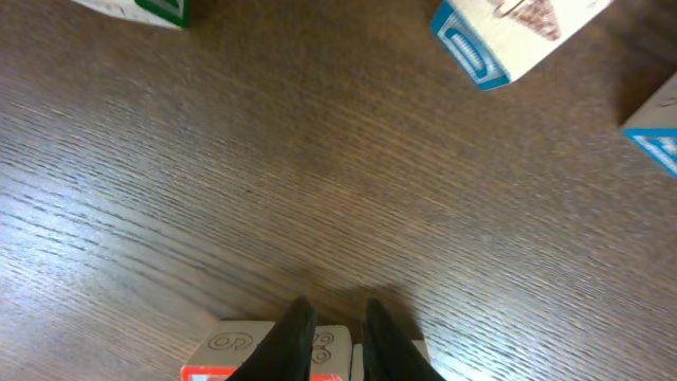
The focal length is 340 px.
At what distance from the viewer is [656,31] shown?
0.11 metres

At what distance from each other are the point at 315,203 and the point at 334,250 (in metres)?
0.02

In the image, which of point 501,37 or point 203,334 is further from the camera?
point 203,334

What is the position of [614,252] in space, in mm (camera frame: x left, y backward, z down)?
(-105, -128, 24)

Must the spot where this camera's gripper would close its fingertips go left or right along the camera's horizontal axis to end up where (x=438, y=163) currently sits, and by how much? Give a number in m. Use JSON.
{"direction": "right", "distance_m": 0.039}

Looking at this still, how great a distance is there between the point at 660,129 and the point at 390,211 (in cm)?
8.7

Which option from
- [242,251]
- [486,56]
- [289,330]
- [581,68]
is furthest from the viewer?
[242,251]

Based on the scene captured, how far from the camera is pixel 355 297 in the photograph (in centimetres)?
14.3

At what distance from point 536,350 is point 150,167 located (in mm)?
176

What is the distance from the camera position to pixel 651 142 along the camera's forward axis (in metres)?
0.11

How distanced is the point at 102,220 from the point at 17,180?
0.04 m

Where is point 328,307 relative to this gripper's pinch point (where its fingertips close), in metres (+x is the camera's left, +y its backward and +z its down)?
(0.003, -0.050, 0.015)

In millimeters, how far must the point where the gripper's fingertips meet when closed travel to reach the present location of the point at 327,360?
41

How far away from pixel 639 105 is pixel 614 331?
3.41 inches

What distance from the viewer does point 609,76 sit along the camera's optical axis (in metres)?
0.12

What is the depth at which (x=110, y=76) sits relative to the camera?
137 mm

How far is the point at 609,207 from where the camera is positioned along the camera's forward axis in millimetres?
125

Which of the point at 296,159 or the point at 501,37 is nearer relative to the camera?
the point at 501,37

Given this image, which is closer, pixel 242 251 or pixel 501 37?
pixel 501 37

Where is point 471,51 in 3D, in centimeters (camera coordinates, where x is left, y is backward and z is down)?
(-4.1, -10.4, -4.2)

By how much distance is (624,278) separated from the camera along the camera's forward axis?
0.13m

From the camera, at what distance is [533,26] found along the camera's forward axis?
90mm

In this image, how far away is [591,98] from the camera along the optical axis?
4.70 inches

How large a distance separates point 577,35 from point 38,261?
240mm

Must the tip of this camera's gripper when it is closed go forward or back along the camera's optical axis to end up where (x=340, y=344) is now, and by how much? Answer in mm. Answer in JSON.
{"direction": "forward", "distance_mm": 39}

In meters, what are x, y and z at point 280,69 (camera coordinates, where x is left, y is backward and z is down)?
(0.021, -0.129, -0.045)

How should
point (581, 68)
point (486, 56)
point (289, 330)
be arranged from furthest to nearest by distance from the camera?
1. point (581, 68)
2. point (486, 56)
3. point (289, 330)
